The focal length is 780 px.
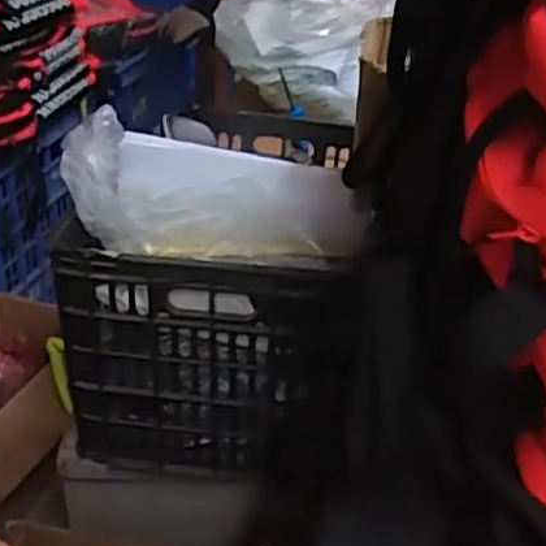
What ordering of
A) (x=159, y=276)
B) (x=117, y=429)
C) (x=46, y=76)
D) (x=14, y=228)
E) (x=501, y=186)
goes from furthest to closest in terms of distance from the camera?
(x=14, y=228)
(x=46, y=76)
(x=117, y=429)
(x=159, y=276)
(x=501, y=186)

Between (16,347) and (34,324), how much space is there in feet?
0.181

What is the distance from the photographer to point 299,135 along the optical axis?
1146 mm

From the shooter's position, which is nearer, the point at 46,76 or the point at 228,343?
the point at 228,343

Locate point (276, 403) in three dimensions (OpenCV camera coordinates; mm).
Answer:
(3, 139, 826)

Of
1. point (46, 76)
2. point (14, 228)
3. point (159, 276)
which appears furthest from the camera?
point (14, 228)

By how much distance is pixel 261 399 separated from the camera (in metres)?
0.824

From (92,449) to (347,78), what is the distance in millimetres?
779

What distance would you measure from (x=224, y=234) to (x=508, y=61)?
0.441 meters

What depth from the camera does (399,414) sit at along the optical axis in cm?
41.3

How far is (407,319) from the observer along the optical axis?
396mm

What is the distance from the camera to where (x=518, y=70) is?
1.215 feet

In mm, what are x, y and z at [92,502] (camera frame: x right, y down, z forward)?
(-218, 278, 943)

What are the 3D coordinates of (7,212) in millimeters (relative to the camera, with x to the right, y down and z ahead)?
(-559, -127, 1663)

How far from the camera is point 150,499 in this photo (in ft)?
3.094

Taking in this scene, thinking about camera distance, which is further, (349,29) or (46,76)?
(46,76)

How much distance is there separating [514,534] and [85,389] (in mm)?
574

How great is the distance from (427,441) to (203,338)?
1.388 ft

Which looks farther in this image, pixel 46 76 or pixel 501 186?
pixel 46 76

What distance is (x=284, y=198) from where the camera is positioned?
809mm

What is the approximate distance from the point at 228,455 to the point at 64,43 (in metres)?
1.015

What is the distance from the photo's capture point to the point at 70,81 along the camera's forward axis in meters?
1.621

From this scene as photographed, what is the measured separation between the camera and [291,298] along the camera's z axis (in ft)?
2.481
